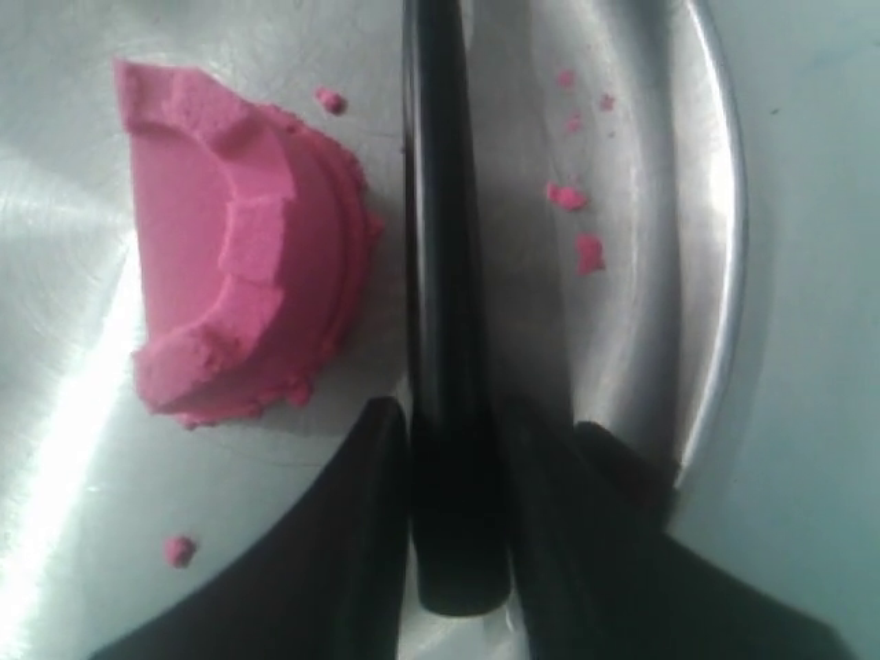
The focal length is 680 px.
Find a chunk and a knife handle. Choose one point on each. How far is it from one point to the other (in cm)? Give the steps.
Chunk: at (241, 261), depth ≈ 12.0 cm
Knife handle: at (447, 344), depth ≈ 12.2 cm
Offset in the image plane ≈ 3.9 cm
Depth offset = 12.2 − 12.0 = 0.2 cm
Straight-line distance = √(offset in the image plane² + depth offset²) = √(3.9² + 0.2²) = 3.9 cm
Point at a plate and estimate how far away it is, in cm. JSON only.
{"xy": [530, 296], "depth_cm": 15.2}
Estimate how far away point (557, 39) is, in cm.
15.9
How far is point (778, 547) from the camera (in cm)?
14.5
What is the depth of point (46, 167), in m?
0.166
